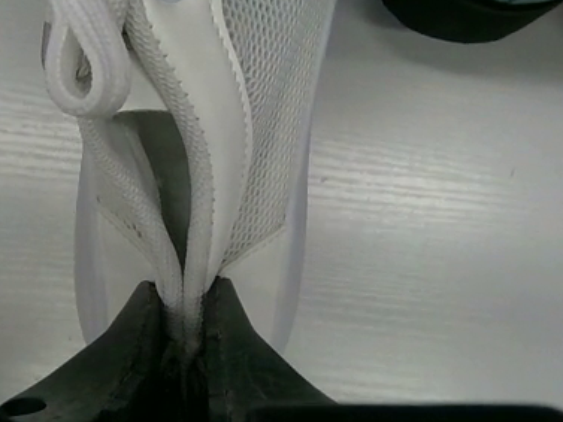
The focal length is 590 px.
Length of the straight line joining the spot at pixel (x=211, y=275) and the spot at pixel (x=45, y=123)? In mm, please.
155 mm
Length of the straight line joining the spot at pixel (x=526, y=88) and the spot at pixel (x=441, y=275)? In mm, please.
93 mm
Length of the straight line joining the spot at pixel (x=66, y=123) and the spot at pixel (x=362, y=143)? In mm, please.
131 mm
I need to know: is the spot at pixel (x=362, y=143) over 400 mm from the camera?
No
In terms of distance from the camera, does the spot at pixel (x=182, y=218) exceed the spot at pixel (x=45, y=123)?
No
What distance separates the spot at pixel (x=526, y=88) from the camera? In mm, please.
282 mm
